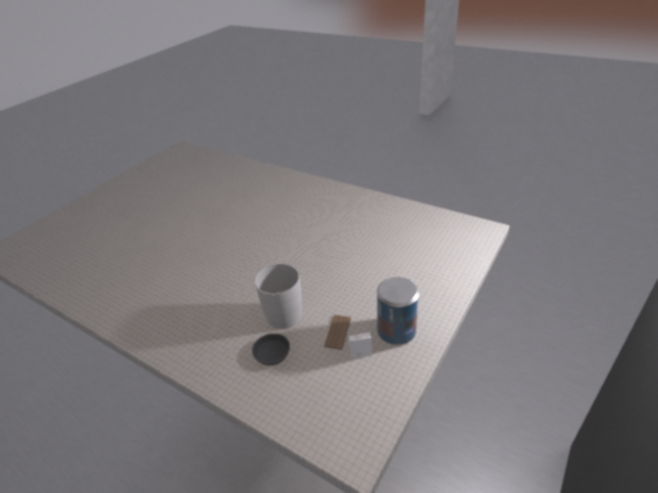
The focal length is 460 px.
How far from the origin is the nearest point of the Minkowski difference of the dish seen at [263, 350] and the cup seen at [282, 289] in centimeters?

2.0 centimetres

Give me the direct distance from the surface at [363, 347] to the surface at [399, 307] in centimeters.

10.2 centimetres

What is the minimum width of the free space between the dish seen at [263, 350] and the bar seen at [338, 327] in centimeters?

6.3 centimetres

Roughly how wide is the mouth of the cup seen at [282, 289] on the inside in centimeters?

8.2 centimetres

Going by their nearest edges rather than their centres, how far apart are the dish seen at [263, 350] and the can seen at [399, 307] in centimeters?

16.6 centimetres

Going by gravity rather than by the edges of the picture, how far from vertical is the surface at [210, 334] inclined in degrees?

90 deg

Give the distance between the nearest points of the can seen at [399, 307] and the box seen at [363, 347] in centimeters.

3.1 centimetres

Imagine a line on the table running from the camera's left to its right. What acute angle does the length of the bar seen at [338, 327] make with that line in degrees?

76 deg

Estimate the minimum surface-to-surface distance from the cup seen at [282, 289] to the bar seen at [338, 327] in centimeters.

6.3 centimetres

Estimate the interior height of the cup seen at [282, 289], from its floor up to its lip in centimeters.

10.1 centimetres

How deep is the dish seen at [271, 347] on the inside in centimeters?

1.0 centimetres

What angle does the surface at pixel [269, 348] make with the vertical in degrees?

90 deg

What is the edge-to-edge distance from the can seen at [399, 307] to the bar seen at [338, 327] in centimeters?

5.4 centimetres

